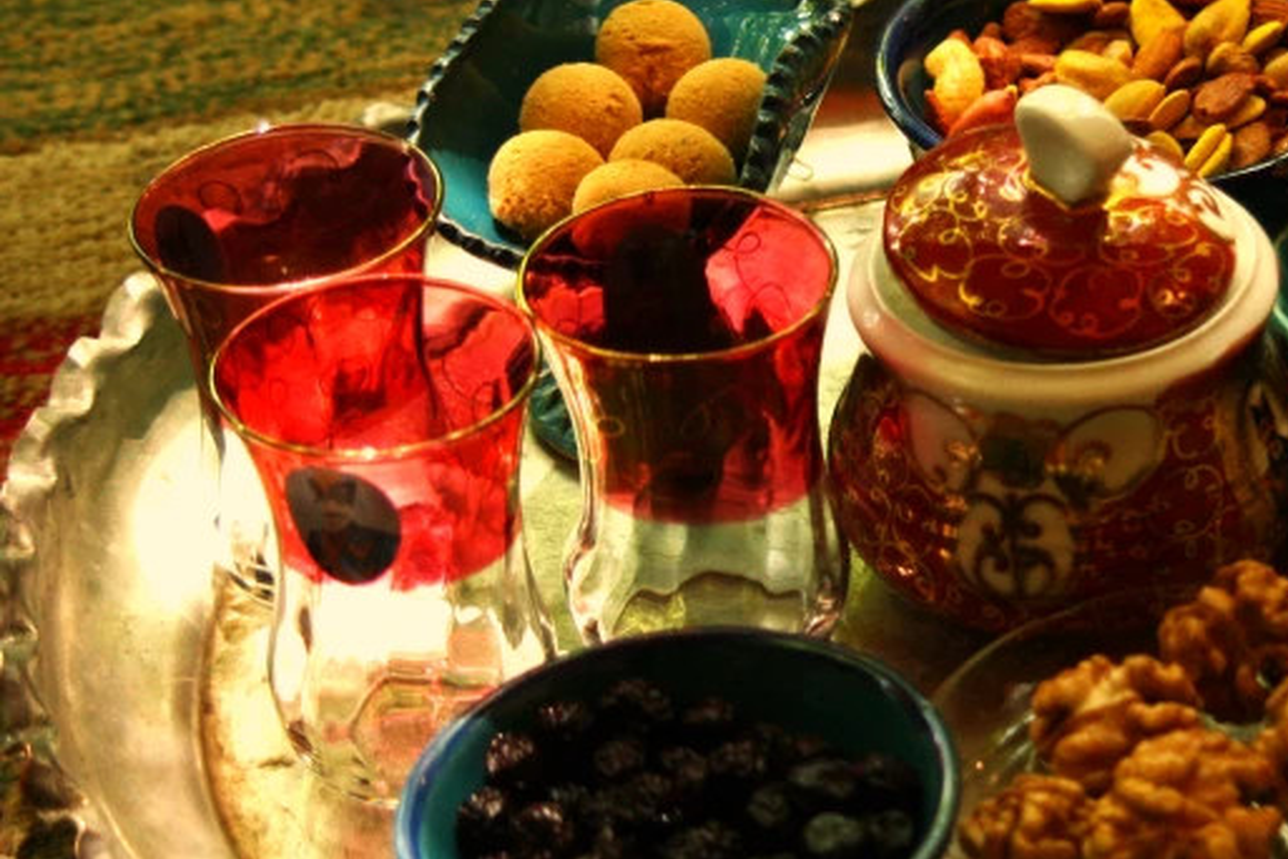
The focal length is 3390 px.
**the depth at the ceramic sugar bowl at (1060, 372) (mm)? Reply in plain English.**
That's 638 millimetres.

**Compute the real length of the red tea glass at (390, 508). Measure in mm. Reply in plain English.**
101 millimetres end to end.

